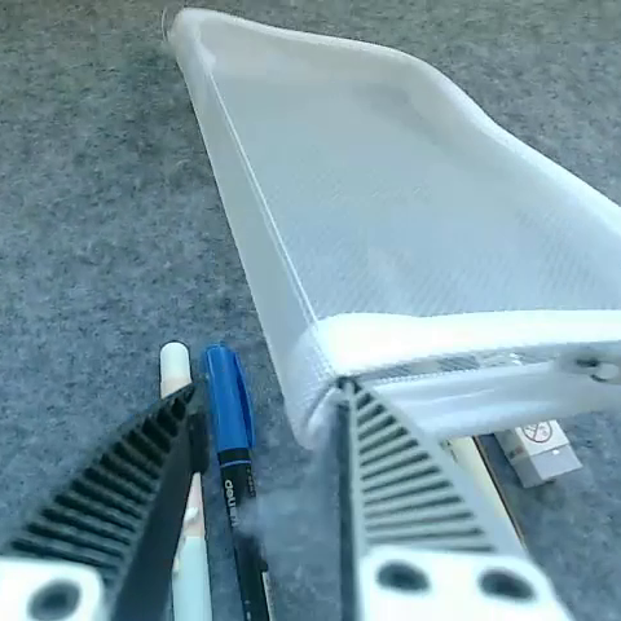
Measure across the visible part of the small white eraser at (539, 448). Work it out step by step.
Real size ≈ 2.1 cm
Endpoints: (511, 463), (566, 436)
Size in the image = √((566 − 511)² + (463 − 436)²) = 61 px
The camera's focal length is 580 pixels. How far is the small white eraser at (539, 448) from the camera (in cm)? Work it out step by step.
Distance = focal length × real size ÷ size in the image = 580 × 2.1 ÷ 61 = 20.0 cm
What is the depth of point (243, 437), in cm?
21.0
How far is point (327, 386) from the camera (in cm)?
11.9
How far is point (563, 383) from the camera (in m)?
0.134
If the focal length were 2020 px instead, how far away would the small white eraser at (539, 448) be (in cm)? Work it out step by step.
Distance = focal length × real size ÷ size in the image = 2020 × 2.1 ÷ 61 = 69.5 cm
